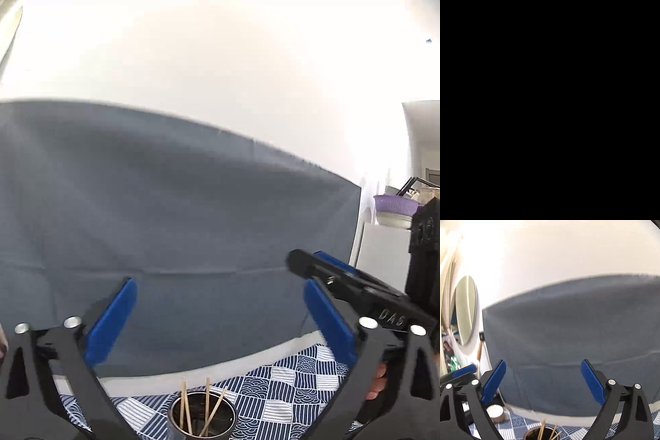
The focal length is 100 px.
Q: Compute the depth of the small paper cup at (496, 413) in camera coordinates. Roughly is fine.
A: Roughly 356mm
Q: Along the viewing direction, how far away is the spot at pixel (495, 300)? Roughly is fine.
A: Roughly 474mm
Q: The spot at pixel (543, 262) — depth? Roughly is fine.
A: Roughly 369mm
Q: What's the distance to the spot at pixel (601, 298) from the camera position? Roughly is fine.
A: Roughly 311mm
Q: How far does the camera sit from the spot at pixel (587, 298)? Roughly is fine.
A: Roughly 327mm
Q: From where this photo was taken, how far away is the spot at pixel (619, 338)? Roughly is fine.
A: Roughly 302mm
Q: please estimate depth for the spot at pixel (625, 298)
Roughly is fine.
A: Roughly 280mm
